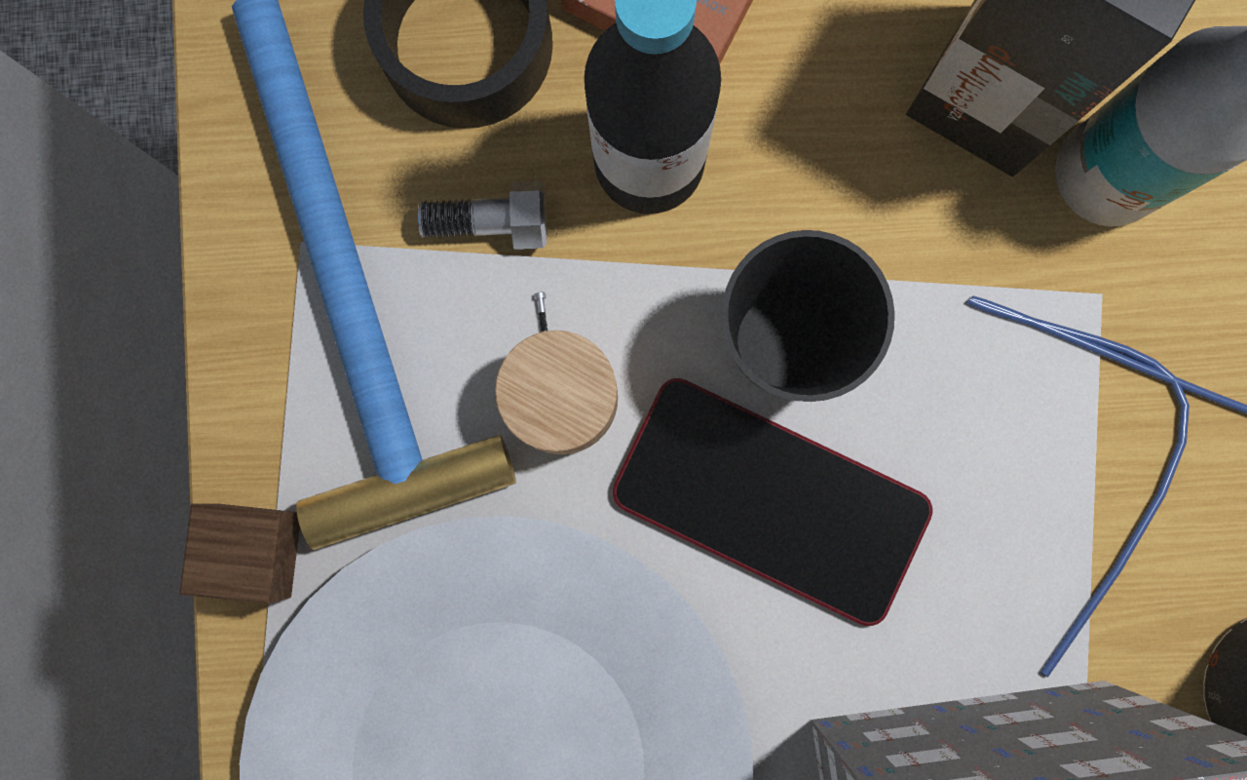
Check whether the distance from the camera to the cylinder at pixel (556, 392) is below 20 in. True or false?
=> False.
What is the depth value of the cube at pixel (240, 553)? No need to be exact. Reply in plain English.
=> Approximately 26 in.
How much distance separates the camera from the bolt at pixel (492, 215)? No need to be exact. Reply in plain English.
=> Looks like 27 in.
Tell me how far it is between the cube at pixel (240, 553) and the surface at (175, 709). No need to be exact. Reply in plain English.
=> Looks like 30 in.
How much distance separates the camera from the surface at (622, 92)? No need to be exact. Reply in plain English.
=> It's 22 in away.
What's the camera depth reading for the surface at (537, 393)? No need to be exact. Reply in plain English.
=> Close to 26 in.
I'd like to know the distance between the surface at (882, 614) and the bolt at pixel (492, 215). No need to be exact. Reply in plain English.
=> Approximately 11 in.
